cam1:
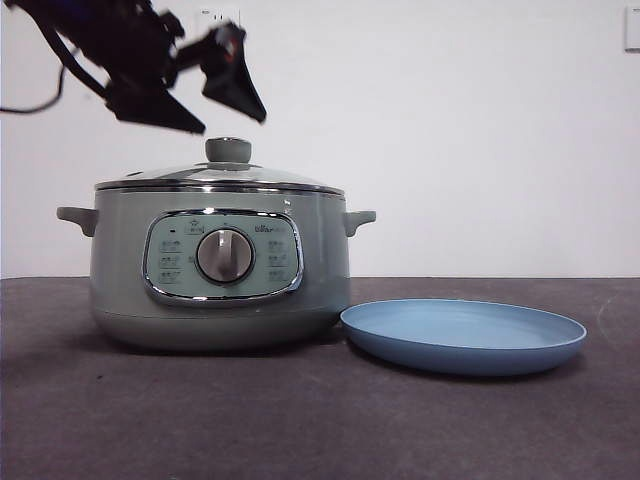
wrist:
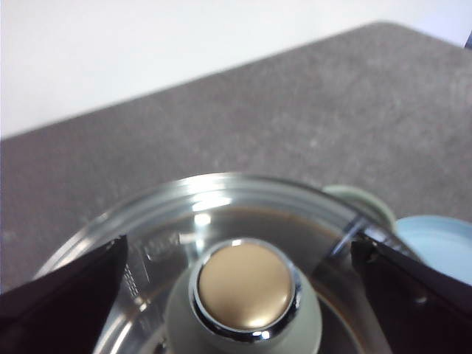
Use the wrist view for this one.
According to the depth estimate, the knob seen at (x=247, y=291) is 137 mm from the camera.
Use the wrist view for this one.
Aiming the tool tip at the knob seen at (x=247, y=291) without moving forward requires 1 mm right and 21 mm down.
